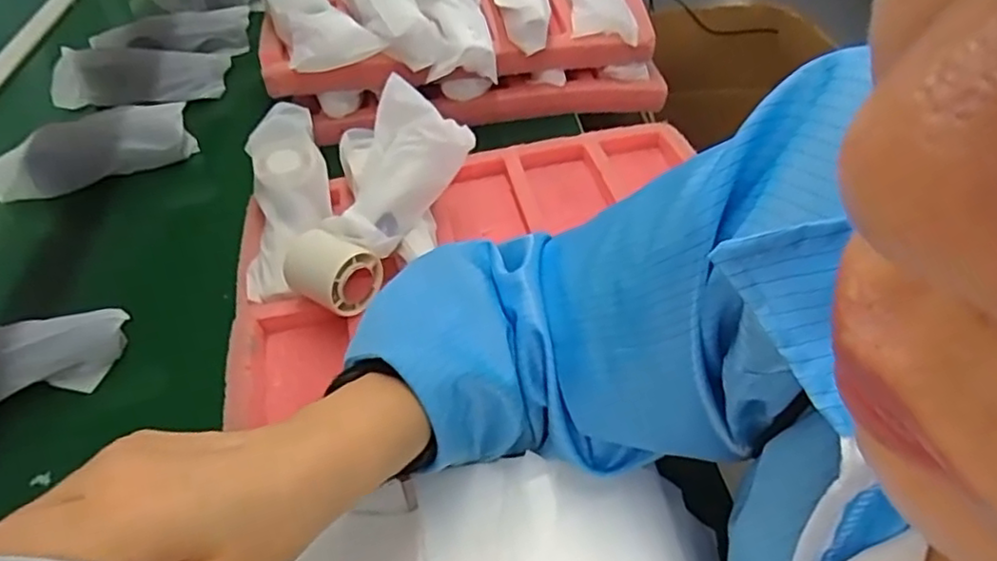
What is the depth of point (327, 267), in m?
0.491
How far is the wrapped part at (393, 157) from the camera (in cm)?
55.1
